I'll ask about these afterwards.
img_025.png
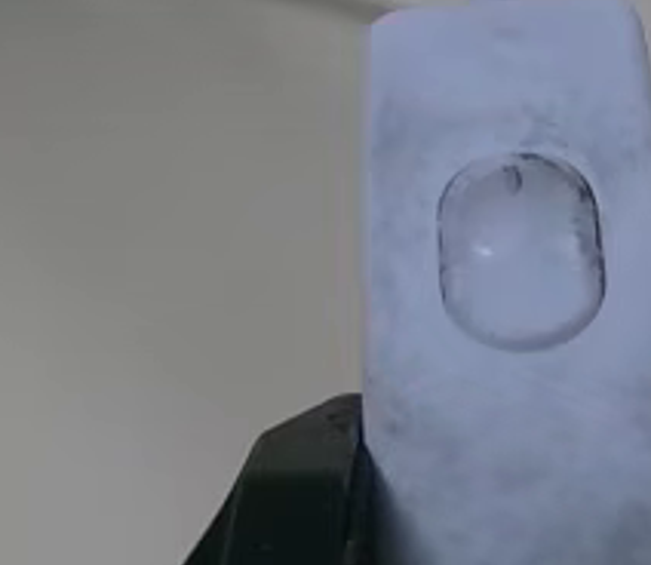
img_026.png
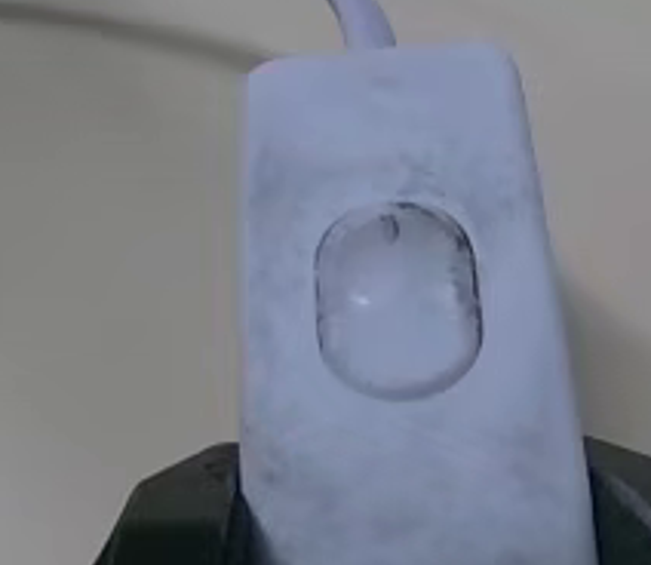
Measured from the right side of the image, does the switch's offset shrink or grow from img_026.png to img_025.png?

shrink

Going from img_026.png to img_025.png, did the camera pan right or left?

left

